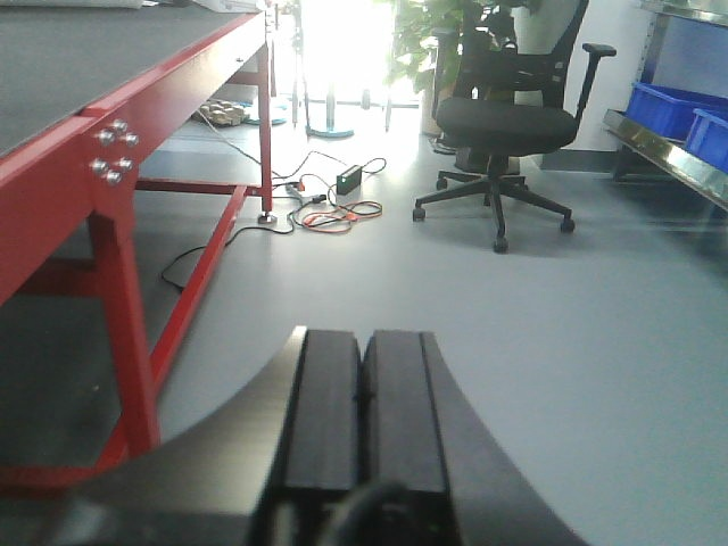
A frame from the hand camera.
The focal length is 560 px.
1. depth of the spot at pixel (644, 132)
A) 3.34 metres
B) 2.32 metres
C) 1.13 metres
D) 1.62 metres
B
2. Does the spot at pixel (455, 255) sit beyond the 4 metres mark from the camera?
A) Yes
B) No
B
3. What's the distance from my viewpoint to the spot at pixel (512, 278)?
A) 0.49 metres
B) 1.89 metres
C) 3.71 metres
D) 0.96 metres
B
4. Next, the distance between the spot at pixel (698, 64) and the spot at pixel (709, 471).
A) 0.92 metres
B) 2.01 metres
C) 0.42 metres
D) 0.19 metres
B
